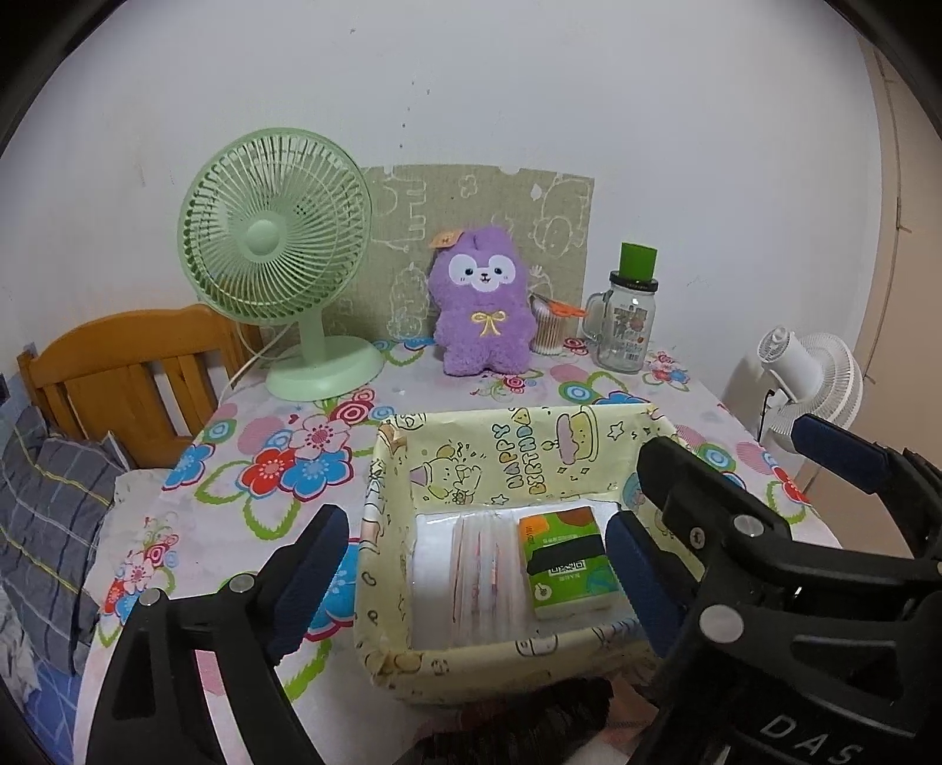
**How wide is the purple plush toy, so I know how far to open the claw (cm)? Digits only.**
12.0

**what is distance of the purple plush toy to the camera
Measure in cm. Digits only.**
45.3

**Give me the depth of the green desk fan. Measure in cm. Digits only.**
26.4

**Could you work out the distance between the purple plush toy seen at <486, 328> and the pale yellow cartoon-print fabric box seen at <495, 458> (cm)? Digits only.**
25.2

